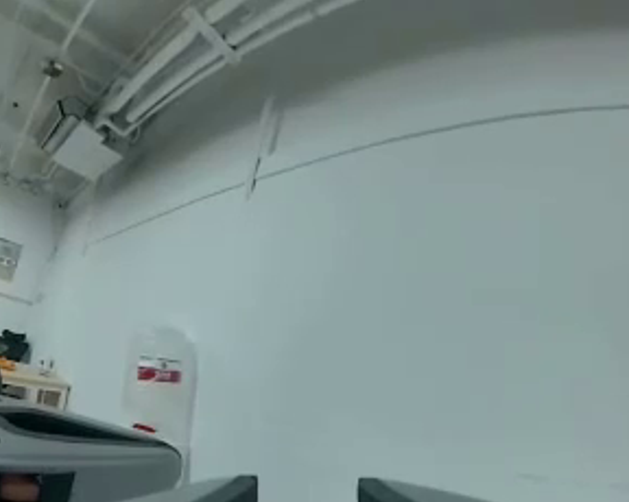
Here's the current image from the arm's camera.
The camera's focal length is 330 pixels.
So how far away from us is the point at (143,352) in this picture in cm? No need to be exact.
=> Roughly 127 cm from the viewpoint.
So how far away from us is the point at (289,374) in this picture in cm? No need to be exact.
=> Roughly 112 cm from the viewpoint.
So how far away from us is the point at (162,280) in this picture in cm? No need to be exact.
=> Roughly 188 cm from the viewpoint.
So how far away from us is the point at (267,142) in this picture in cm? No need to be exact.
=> Roughly 181 cm from the viewpoint.
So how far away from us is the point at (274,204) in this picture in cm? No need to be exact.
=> Roughly 157 cm from the viewpoint.
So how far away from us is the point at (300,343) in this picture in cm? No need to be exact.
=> Roughly 116 cm from the viewpoint.
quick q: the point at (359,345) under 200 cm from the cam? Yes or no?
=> yes
